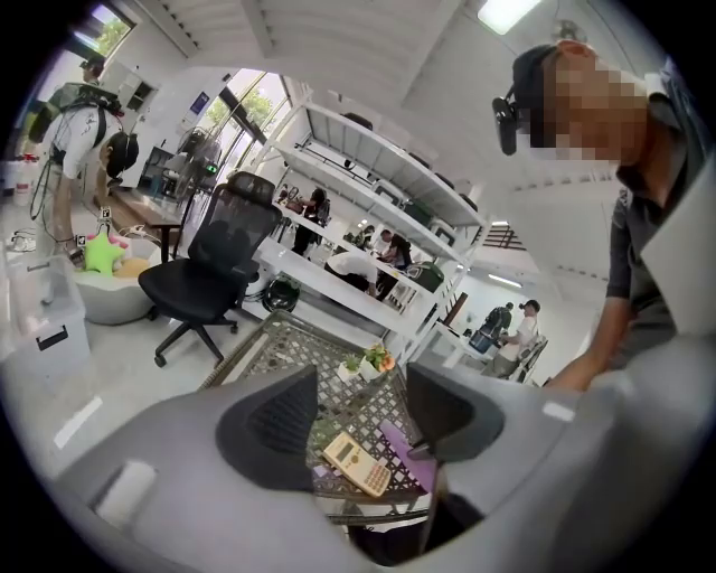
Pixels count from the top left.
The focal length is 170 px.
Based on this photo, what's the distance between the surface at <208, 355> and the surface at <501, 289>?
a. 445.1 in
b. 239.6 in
b. 239.6 in
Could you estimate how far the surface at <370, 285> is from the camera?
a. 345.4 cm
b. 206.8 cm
b. 206.8 cm
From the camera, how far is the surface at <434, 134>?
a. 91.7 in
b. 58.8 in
b. 58.8 in
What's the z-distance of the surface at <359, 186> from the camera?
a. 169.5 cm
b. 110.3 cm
b. 110.3 cm
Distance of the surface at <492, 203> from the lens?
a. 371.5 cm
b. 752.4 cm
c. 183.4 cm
c. 183.4 cm
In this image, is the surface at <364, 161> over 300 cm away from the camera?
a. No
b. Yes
a. No
